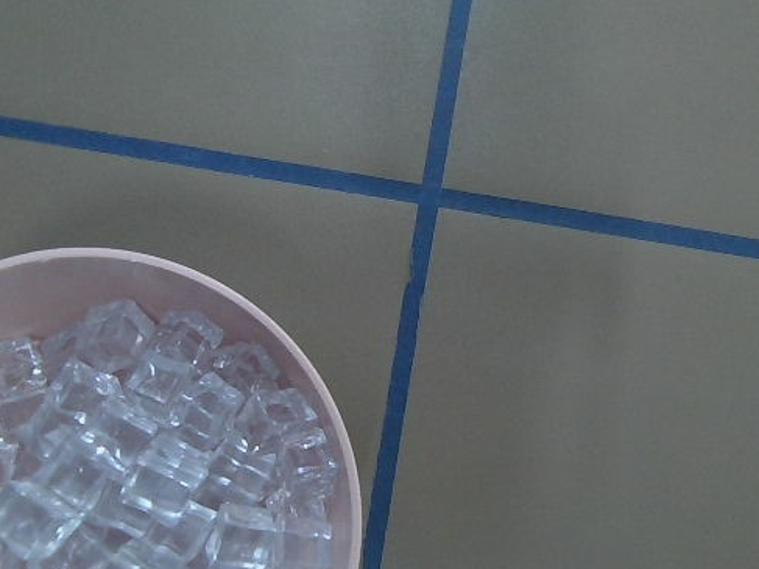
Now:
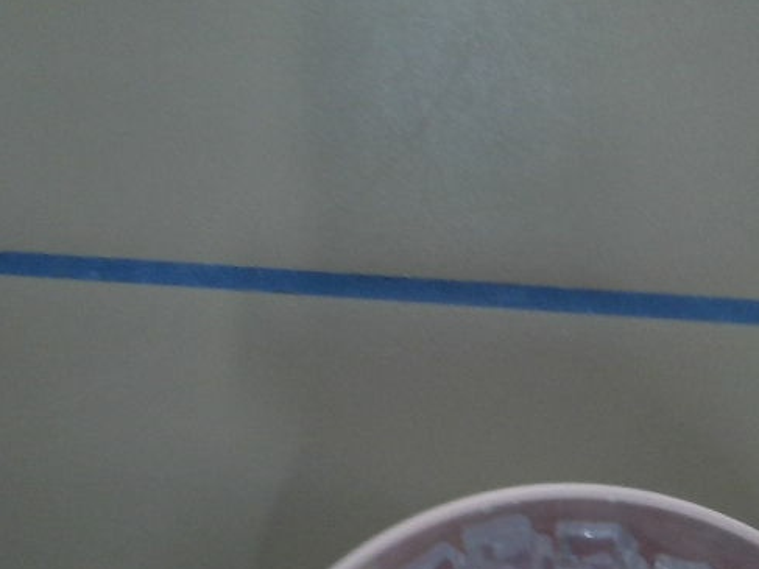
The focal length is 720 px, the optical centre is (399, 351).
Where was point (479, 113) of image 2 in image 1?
[181, 7]
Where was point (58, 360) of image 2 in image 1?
out of view
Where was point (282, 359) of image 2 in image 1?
[2, 187]
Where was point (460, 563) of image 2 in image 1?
[81, 333]
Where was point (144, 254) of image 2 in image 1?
out of view
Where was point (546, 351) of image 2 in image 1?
[212, 201]
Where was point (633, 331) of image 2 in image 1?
[282, 192]
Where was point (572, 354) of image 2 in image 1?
[232, 205]
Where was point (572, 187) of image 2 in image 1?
[248, 74]
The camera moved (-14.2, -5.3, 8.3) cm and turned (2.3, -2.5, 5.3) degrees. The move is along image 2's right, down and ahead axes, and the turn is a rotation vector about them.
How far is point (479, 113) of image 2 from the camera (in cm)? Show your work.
In image 1: (181, 7)
Lens distortion: small
With the camera's turn undone = (181, 7) rotated by (-2.3, 2.5, -5.3) degrees = (190, 65)
Parallax in x = 190 - 479 = -289 px
Pixels from centre = 190 - 399 = -209 px
Depth = (focal length × move right - pixels from centre × move ahead) / parallax = (720 × (-14.2) - (-209) × 8.3) / (-289) = (-10224 - (-1734.7)) / (-289) = -8489.3 / (-289) = 29.4 cm
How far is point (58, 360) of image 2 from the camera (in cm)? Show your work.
In image 1: out of view, so can't triangulate
Depth by eye ≈ 29.1 cm
